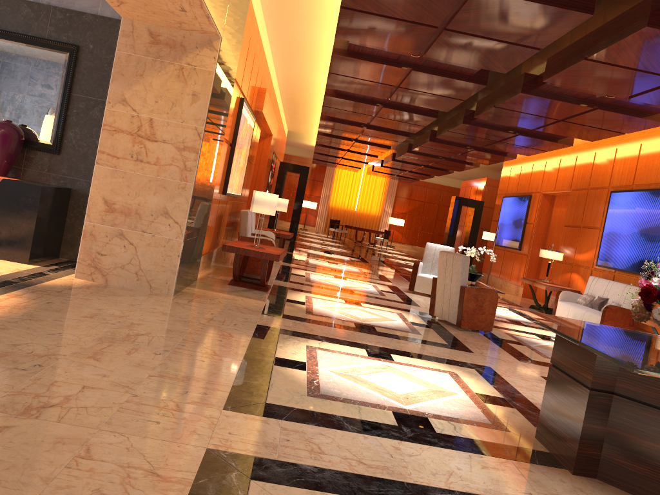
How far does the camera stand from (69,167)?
6915mm

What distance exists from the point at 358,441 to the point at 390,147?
13.9 meters

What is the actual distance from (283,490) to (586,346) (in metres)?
1.76

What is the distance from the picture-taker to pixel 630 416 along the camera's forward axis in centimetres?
311

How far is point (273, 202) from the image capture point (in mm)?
7411

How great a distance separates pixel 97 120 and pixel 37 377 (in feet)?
14.8

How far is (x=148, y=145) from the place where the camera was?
5.92 meters

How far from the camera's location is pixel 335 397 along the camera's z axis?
147 inches

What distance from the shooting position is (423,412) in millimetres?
3761

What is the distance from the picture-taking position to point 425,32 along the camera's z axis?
20.3 feet

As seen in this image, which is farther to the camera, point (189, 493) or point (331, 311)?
point (331, 311)

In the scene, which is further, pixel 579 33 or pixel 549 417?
pixel 579 33

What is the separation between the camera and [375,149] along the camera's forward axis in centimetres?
1724

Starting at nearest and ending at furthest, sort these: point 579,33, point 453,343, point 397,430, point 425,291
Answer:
point 397,430 → point 453,343 → point 579,33 → point 425,291

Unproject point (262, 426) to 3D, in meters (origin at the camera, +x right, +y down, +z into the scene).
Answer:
(-0.36, 1.07, 3.02)

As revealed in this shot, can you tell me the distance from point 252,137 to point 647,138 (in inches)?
276

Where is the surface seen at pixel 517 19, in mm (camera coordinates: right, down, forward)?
(1752, -1918, 5326)

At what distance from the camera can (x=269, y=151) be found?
1380cm

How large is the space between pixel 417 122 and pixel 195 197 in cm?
644

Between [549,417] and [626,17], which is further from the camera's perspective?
[626,17]

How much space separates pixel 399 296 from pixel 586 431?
6.46 meters

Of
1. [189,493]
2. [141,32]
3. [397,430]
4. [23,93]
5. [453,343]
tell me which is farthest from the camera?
[23,93]

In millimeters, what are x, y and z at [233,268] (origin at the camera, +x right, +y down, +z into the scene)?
(-1230, 559, 7290)
